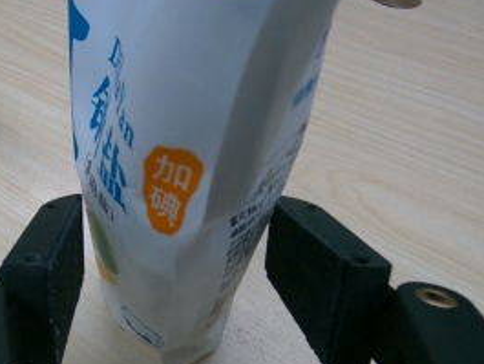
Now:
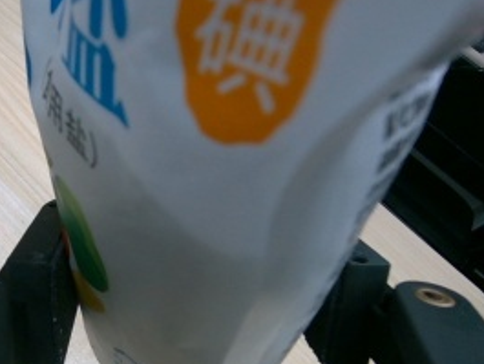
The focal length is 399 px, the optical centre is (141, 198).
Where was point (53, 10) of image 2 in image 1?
moved
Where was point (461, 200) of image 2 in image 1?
out of view
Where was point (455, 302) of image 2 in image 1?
on the gripper
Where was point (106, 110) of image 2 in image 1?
moved
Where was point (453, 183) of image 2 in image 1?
out of view
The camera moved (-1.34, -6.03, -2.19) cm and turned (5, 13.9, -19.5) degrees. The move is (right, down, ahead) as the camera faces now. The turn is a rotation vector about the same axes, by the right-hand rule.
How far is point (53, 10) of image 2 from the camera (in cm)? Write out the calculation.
In image 1: it moved, so can't triangulate
Depth ≈ 5.1 cm
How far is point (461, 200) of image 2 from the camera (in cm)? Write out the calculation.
In image 1: out of view, so can't triangulate
Depth ≈ 111.6 cm
